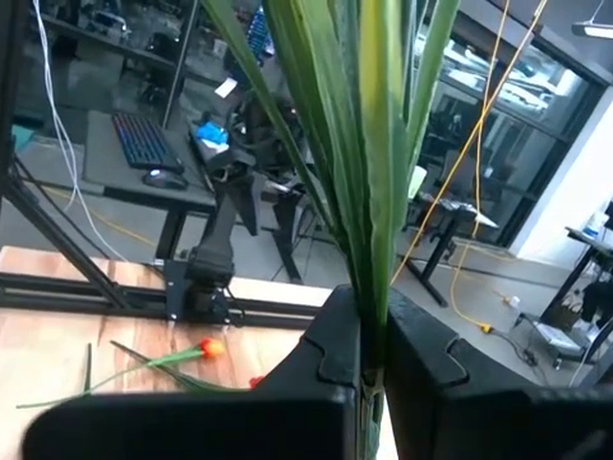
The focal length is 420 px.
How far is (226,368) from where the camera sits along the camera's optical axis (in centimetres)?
78.4

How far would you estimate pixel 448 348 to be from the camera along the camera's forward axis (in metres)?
0.069

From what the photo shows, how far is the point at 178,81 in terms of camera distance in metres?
3.333

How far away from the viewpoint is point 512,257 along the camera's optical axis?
5151 mm

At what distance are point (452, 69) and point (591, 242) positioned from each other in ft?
6.526

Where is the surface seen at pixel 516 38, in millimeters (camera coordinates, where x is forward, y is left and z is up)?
(3799, -2017, 1833)

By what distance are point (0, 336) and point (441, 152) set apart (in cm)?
405.3

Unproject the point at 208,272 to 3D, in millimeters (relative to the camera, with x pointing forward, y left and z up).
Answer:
(800, 184, -81)

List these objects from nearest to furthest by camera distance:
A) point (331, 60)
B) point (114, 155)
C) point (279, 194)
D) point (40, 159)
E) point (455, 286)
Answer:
point (331, 60) < point (279, 194) < point (114, 155) < point (40, 159) < point (455, 286)

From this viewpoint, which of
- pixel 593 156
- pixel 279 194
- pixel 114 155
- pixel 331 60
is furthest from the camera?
pixel 593 156

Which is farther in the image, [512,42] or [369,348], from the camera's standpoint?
[512,42]

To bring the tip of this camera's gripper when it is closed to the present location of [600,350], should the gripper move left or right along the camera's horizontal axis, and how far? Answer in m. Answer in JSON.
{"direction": "right", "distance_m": 2.195}

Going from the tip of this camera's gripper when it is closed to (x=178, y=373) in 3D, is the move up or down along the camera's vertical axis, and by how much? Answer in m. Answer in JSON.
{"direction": "down", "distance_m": 0.228}

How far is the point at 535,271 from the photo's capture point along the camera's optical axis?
5.006 metres

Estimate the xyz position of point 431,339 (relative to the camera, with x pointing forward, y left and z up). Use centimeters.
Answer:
(7.3, -2.2, -2.0)

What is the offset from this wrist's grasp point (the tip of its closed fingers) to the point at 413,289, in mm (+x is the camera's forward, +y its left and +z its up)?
(3189, -850, -462)

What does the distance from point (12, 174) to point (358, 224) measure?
711 mm

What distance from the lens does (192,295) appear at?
84.4cm

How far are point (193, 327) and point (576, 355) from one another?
3.236m

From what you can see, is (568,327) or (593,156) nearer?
(568,327)

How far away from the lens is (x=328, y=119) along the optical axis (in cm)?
8.7

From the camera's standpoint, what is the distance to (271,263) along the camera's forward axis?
2.853m

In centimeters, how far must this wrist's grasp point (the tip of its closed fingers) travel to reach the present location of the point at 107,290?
76.9

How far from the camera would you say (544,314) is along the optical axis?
11.028ft

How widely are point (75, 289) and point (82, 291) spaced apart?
0.012 metres

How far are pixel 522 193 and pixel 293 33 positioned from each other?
571.7cm

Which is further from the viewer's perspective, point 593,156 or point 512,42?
point 593,156
